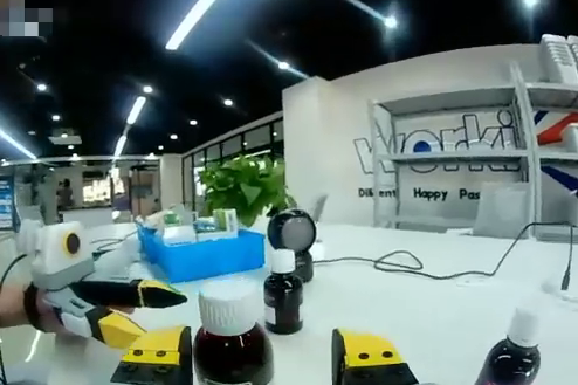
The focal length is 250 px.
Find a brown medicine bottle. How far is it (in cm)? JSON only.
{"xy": [232, 350], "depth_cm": 10.9}
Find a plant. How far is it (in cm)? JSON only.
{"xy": [248, 184], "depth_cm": 80.6}
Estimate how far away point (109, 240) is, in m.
0.840
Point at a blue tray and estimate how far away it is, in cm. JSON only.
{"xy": [201, 260], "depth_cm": 47.3}
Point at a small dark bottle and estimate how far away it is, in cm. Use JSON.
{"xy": [284, 289], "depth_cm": 27.2}
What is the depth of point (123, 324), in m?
0.154
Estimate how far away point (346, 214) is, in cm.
304.0
